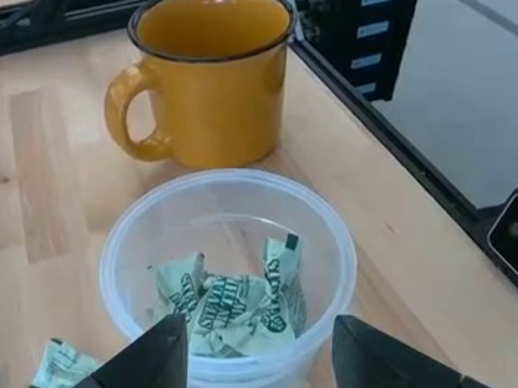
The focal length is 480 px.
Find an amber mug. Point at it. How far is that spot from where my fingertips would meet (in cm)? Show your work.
Where the fingertips would meet: at (262, 336), depth ~ 11.0 cm
Amber mug: at (208, 33), depth ~ 35.4 cm
Ahead = object depth - fingertip depth = 35.4 - 11.0 = 24.4 cm
Right of the fingertips ~ -1.7 cm
Down from the fingertips ~ -18.2 cm
Total distance = sqrt(ahead**2 + right**2 + down**2) = sqrt(24.4**2 + (-1.7)**2 + (-18.2)**2) = 30.5 cm
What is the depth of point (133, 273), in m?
0.21
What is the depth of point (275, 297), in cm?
19.9
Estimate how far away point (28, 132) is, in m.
0.41
